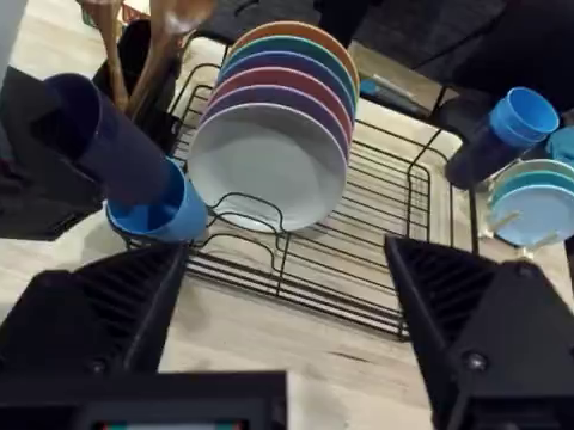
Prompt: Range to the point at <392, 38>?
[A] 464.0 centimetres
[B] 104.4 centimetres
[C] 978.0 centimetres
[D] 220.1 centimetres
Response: D

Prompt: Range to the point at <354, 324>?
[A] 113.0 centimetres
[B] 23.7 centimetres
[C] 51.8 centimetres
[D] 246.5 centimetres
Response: C

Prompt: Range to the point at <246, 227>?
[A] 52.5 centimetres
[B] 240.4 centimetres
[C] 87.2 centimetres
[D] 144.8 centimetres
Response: A

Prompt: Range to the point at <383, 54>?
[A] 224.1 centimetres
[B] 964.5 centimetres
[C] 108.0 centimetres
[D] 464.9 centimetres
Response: A

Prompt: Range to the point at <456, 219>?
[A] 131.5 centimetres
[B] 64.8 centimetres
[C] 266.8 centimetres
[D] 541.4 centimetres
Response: B

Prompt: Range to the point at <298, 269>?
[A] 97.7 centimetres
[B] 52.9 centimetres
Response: B

